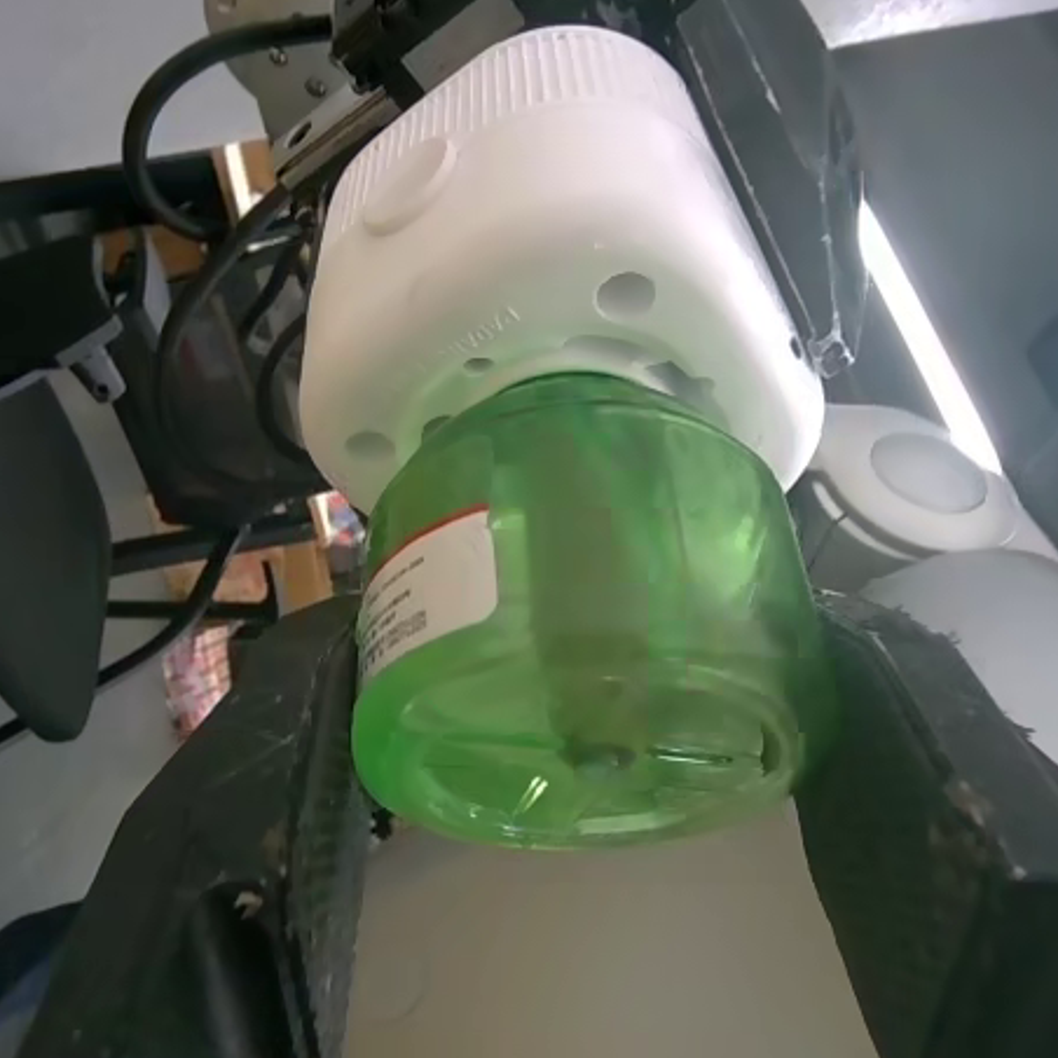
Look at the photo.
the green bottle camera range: 2.7 inches
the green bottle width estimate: 1.5 inches
